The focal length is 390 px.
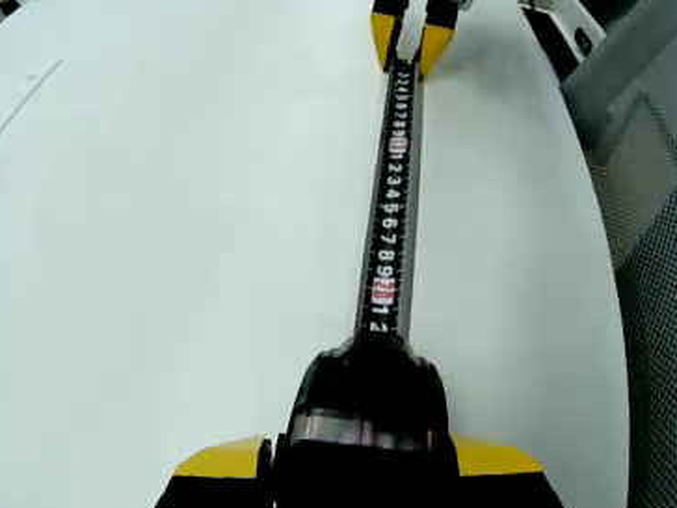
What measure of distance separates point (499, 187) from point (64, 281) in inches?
11.04

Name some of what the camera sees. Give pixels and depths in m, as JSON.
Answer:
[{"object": "black tape measure case", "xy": [361, 454], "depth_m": 0.085}]

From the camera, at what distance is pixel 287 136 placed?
0.255 metres

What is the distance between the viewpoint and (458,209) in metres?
0.219

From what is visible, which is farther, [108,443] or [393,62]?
[393,62]

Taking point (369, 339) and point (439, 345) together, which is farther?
point (439, 345)

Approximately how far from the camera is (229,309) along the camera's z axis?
195 mm

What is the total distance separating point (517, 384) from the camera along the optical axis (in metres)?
0.167

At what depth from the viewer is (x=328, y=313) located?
0.191m

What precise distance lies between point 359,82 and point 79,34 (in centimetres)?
45.2

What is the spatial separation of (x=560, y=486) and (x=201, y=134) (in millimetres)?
304

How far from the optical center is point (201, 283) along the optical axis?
0.203 m

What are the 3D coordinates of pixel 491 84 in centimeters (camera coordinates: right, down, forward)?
(12.2, -13.8, 28.2)

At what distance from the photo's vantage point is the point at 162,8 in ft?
1.339

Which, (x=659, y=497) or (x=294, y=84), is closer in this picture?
(x=659, y=497)

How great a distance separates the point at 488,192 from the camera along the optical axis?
0.736ft

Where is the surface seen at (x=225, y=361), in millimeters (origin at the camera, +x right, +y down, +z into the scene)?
(-55, 52, 181)

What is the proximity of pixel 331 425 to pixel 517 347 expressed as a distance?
124mm
